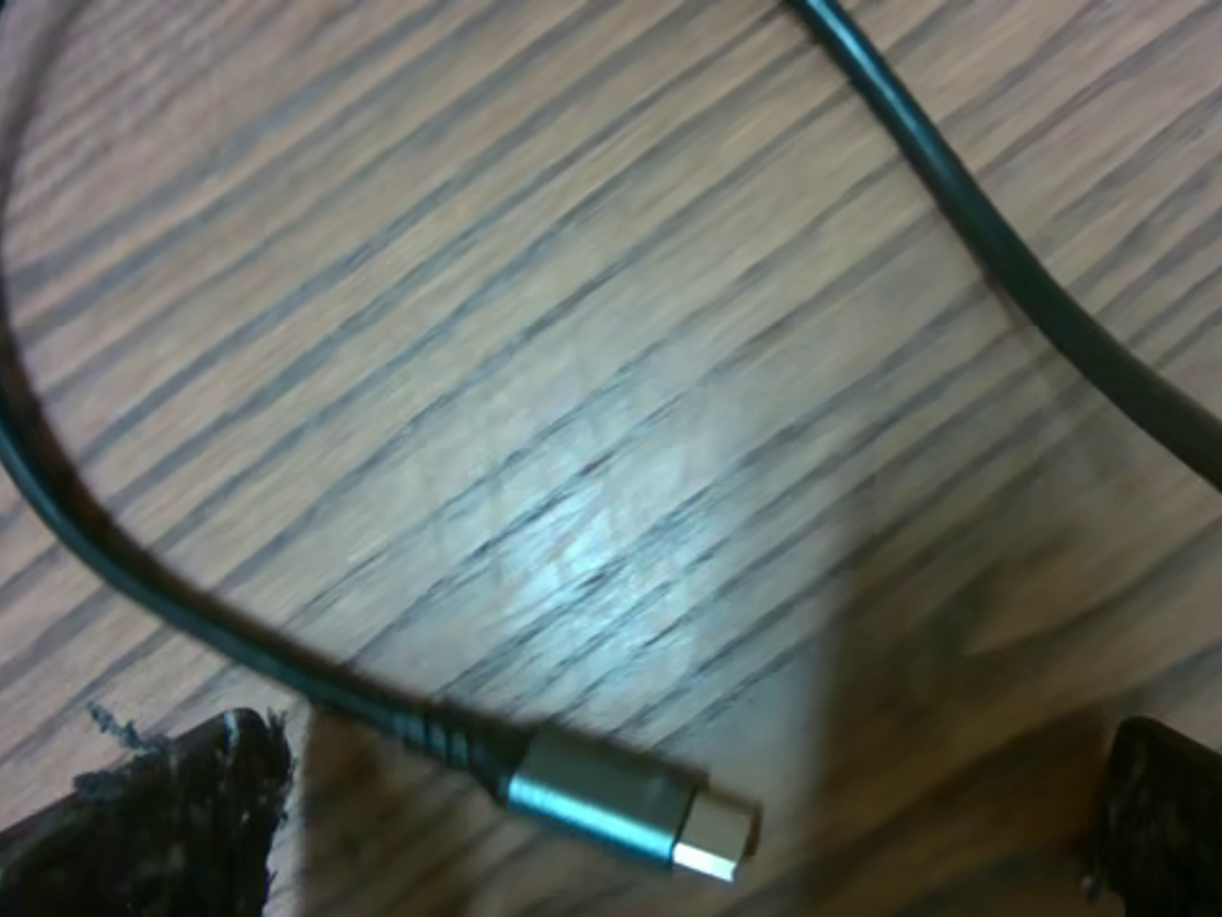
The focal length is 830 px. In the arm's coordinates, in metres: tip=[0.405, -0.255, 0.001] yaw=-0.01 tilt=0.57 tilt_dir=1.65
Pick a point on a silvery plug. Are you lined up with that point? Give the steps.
Silvery plug: at (640, 813)
Where the gripper would land: (707, 743)
Offset right in the picture ≈ -0.007 m
Offset up in the picture ≈ -0.007 m
Picture right, in the arm's axes = (cos(yaw), sin(yaw)) = (cos(-0.01), sin(-0.01)) = (1.000, -0.010)
Picture up, in the arm's axes = (-sin(yaw), cos(yaw)) = (0.010, 1.000)
Move = offset right × picture right + offset up × picture up = -0.007 × (1.000, -0.010) + (-0.007) × (0.010, 1.000) = (-0.007, -0.007) m
Goal = tip + move = (0.405, -0.255) + (-0.007, -0.007) = (0.398, -0.262) m
Length of the move = √((-0.007)² + (-0.007)²) = 0.010 m
Lined up (within 0.02 m)? 0.010 < 0.02, so yes
